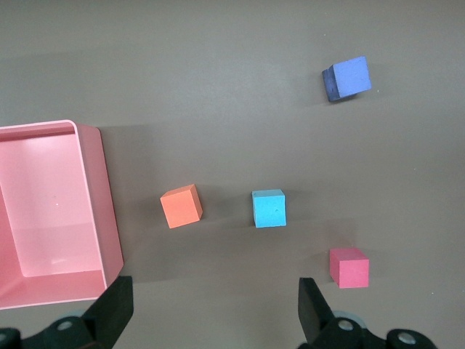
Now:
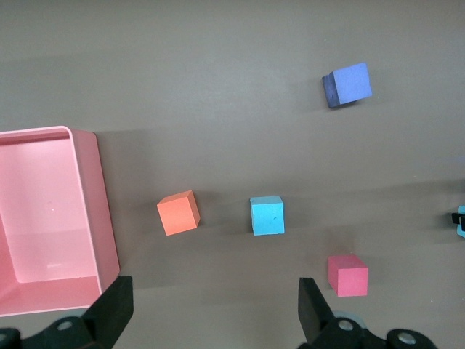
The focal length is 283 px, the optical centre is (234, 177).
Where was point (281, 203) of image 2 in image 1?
[282, 196]
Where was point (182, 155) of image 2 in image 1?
[185, 150]
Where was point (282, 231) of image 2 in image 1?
[283, 223]
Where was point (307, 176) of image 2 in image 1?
[308, 169]
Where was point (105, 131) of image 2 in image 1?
[109, 126]
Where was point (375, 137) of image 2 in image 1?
[375, 130]
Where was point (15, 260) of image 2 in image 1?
[21, 255]
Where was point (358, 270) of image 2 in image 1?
[359, 262]
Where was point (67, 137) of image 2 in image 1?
[72, 132]
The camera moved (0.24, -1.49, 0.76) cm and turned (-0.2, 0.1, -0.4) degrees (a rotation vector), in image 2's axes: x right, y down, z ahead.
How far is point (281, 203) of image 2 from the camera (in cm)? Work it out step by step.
Same point in image 1: (282, 196)
Lens distortion: small
Corrected for the turn = (282, 196) rotated by (0.2, -0.1, 0.4) degrees = (281, 195)
Disparity in y = 195 - 203 = -8 px, too small to triangulate
Estimated depth ≈ 51.3 cm
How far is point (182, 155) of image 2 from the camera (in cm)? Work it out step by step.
Same point in image 1: (185, 150)
Lens distortion: small
Corrected for the turn = (185, 150) rotated by (0.2, -0.1, 0.4) degrees = (185, 149)
Disparity in y = 149 - 155 = -6 px, too small to triangulate
Estimated depth ≈ 56.2 cm
